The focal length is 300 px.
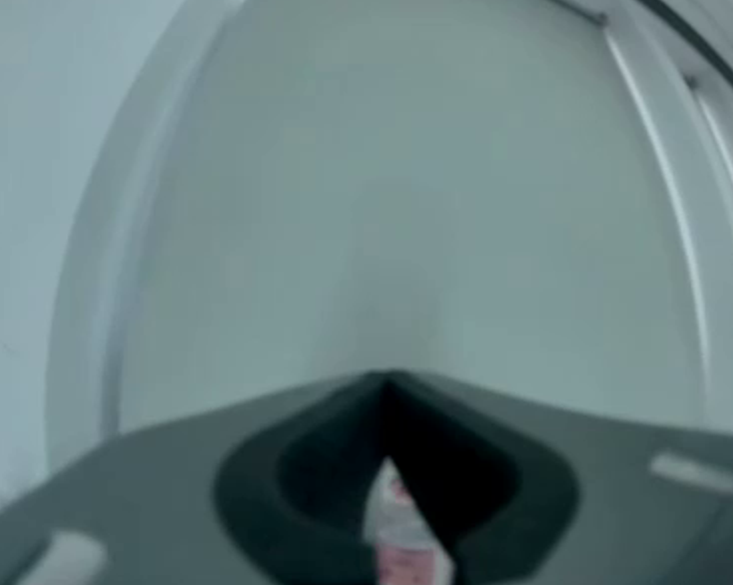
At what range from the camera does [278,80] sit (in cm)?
51.6

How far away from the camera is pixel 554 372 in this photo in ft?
1.821

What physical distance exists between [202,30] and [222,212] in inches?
15.76

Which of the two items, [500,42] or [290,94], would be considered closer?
[290,94]

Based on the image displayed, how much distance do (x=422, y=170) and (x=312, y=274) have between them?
11.66 inches

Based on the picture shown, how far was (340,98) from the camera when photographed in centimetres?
53.7

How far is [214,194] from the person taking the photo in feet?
1.542

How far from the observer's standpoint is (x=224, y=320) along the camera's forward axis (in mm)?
451

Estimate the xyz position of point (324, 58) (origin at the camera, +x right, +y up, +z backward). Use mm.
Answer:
(-102, 517, -542)

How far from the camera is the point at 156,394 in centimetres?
41.4

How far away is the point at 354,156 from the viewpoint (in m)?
0.526

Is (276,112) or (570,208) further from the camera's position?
(570,208)

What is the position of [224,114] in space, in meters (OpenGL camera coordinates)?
(-0.282, 0.331, -0.486)

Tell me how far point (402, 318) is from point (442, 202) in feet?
0.778

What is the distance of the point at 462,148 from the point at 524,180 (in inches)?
6.62

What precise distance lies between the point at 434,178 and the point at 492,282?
0.234 meters

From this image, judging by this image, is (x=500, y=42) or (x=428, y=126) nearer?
(x=428, y=126)

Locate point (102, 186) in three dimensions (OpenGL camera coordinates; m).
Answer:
(-0.358, 0.122, -0.316)

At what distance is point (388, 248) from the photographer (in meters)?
0.517

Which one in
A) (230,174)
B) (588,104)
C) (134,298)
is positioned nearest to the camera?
(134,298)

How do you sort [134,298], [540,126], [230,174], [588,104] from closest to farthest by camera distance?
[134,298]
[230,174]
[540,126]
[588,104]

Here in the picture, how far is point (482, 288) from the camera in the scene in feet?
1.787

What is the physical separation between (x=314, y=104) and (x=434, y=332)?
497 millimetres
